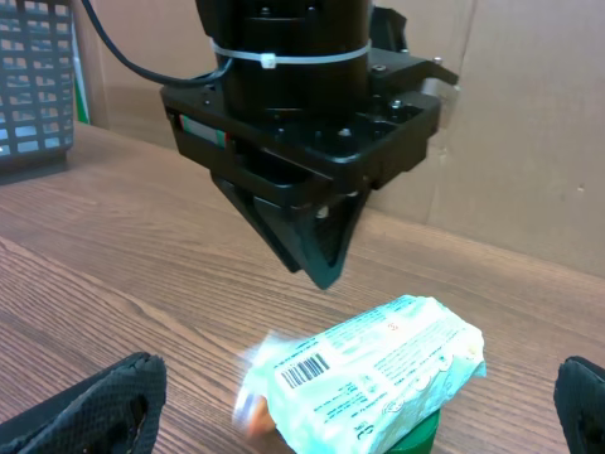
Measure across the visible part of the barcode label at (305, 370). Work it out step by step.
True size ≈ 2.1 cm
Endpoints: (287, 381), (324, 360)
Size in the image = √((324 − 287)² + (381 − 360)²) = 43 px
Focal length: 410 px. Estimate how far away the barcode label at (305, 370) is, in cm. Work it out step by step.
Depth = focal length × true size / size in the image = 410 × 2.1 / 43 = 20.0 cm
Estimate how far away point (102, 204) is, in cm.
56.6
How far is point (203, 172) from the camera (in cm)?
73.6
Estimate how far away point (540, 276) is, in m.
0.54
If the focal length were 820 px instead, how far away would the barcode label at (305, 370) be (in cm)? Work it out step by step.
Depth = focal length × true size / size in the image = 820 × 2.1 / 43 = 40.0 cm
